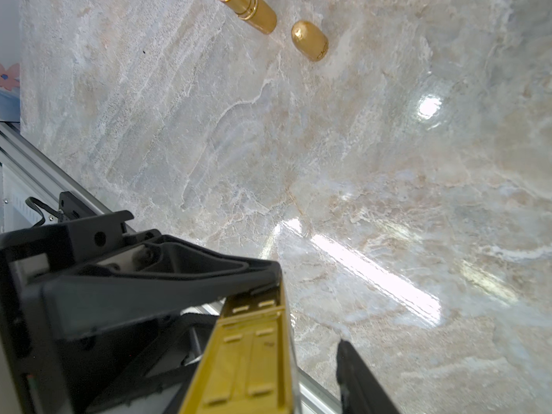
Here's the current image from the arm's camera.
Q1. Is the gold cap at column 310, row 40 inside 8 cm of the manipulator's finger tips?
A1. No

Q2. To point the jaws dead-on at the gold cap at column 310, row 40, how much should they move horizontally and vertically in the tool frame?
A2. Right by 1.6 cm; up by 10.2 cm

